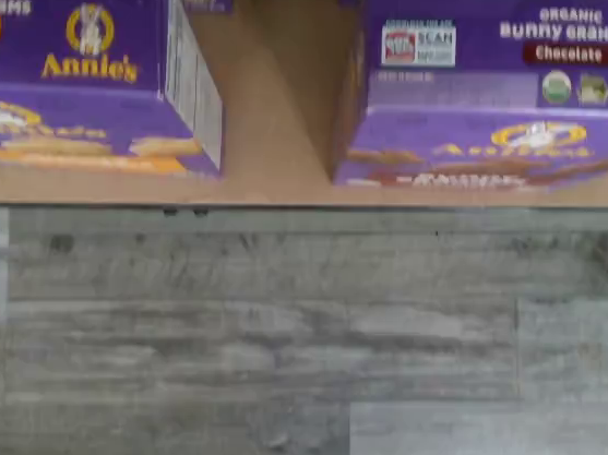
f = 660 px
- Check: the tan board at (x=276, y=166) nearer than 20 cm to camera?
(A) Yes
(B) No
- B
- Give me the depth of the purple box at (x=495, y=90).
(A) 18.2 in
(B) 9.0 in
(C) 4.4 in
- B
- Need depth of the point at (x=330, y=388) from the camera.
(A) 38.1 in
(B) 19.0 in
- B
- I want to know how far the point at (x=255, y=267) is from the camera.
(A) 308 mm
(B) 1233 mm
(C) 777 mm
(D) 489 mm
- D
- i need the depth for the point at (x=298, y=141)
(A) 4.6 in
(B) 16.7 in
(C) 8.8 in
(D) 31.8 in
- B
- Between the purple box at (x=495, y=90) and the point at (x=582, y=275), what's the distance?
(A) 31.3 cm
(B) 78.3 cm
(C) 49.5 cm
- A
